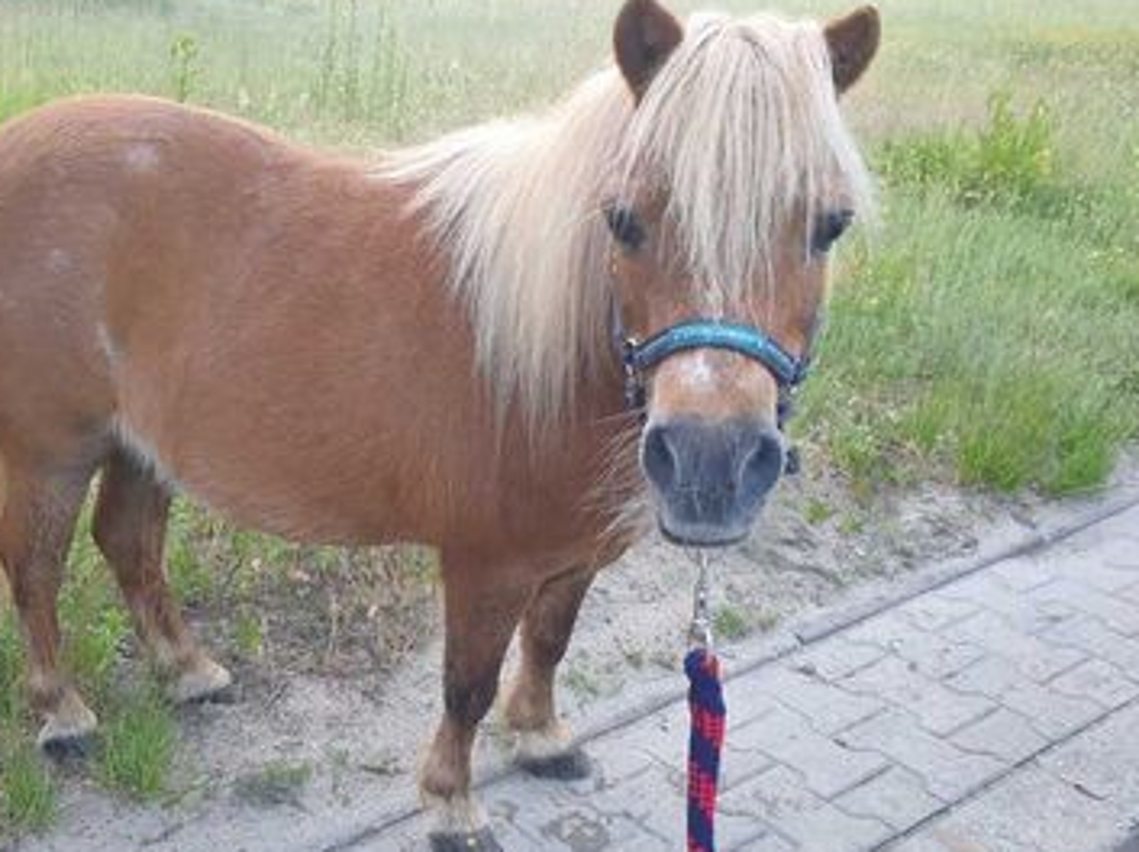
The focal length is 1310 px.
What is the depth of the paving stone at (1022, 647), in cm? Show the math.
Endpoints: (969, 646), (1081, 650)
Physical size ≈ 31.9 cm
Size in the image = √((1081 - 969)² + (650 - 646)²) = 112 px
Depth = focal length · physical size / size in the image = 1310 · 31.9 / 112 = 373.1 cm
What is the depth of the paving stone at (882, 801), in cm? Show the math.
Endpoints: (834, 800), (942, 803)
Physical size ≈ 25.4 cm
Size in the image = √((942 - 834)² + (803 - 800)²) = 108 px
Depth = focal length · physical size / size in the image = 1310 · 25.4 / 108 = 308.1 cm
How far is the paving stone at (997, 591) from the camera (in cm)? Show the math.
Endpoints: (925, 602), (1049, 572)
Physical size ≈ 39.0 cm
Size in the image = √((1049 - 925)² + (602 - 572)²) = 128 px
Depth = focal length · physical size / size in the image = 1310 · 39.0 / 128 = 399.1 cm
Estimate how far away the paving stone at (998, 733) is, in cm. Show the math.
Endpoints: (950, 739), (1046, 739)
Physical size ≈ 24.3 cm
Size in the image = 1046 - 950 = 96 px
Depth = focal length · physical size / size in the image = 1310 · 24.3 / 96 = 331.6 cm
